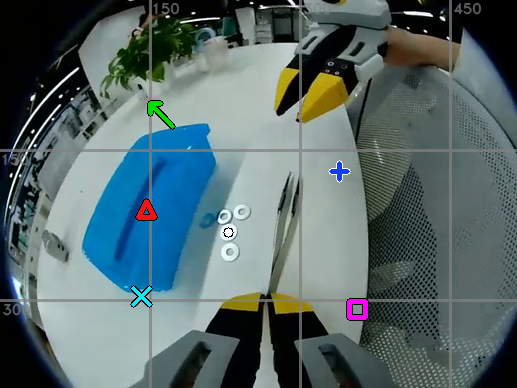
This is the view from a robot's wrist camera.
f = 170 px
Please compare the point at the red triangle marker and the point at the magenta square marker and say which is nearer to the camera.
the point at the magenta square marker
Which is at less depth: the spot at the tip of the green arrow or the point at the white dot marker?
the point at the white dot marker
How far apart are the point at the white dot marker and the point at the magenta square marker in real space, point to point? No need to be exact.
13cm
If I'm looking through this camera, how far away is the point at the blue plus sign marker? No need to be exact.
17cm
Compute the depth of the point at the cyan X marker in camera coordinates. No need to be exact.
12cm
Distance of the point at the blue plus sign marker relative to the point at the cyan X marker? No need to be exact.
25cm
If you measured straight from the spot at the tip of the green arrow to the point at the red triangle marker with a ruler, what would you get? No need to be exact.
52cm
